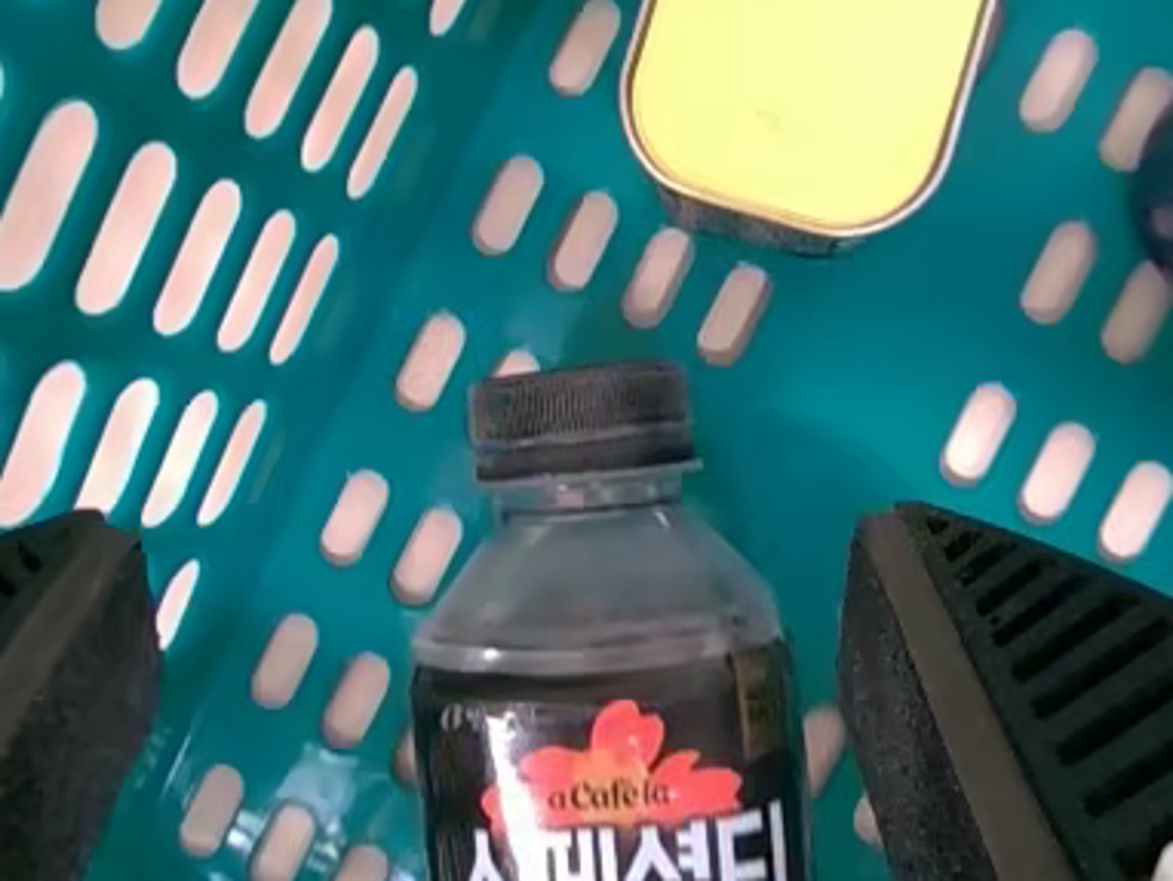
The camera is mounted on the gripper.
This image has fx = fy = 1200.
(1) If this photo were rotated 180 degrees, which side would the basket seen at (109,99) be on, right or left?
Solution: Right
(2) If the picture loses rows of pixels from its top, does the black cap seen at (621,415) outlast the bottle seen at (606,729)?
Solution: No
